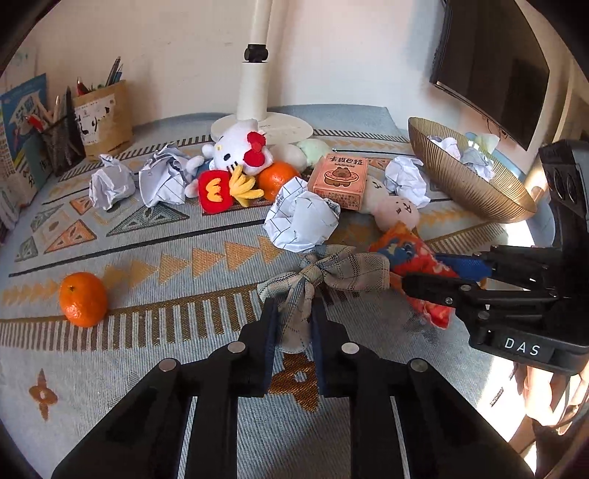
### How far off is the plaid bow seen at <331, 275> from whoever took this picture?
Around 131 millimetres.

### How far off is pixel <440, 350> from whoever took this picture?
Around 127 millimetres.

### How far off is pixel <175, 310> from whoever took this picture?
Around 129 millimetres.

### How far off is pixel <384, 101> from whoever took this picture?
Around 427 millimetres.

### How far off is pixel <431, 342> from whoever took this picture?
Around 132 millimetres.

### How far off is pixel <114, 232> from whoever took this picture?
Around 163 millimetres.

